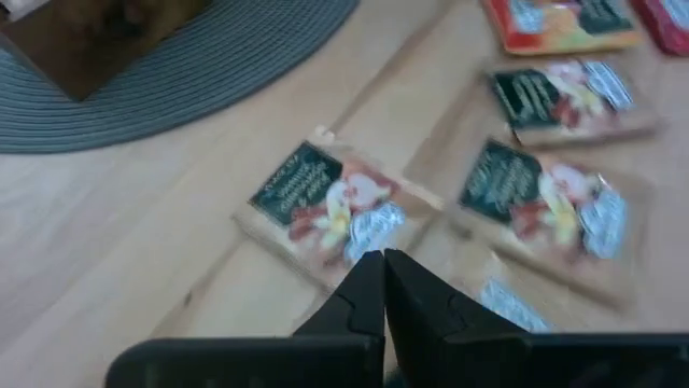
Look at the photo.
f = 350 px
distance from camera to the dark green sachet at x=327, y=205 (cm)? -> 16.0cm
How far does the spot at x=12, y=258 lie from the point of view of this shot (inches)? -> 6.3in
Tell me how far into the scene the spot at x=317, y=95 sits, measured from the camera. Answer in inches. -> 7.7in
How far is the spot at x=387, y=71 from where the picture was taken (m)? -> 0.200m
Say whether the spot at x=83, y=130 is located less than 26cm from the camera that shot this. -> yep
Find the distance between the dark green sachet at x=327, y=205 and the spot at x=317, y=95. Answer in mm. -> 70mm
